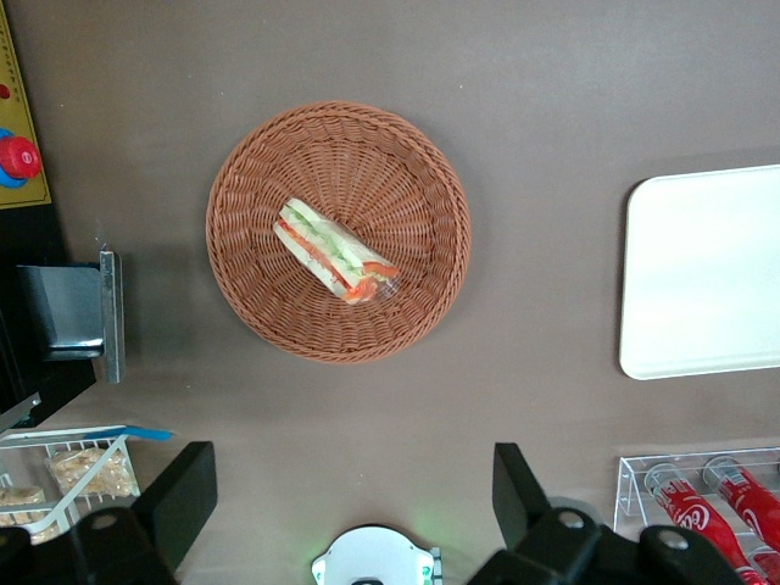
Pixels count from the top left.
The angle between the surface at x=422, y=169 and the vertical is 26°.
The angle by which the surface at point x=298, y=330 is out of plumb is 34°.
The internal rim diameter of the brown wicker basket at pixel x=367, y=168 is 10.8 inches.
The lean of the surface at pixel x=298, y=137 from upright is 31°.
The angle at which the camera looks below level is 72°.
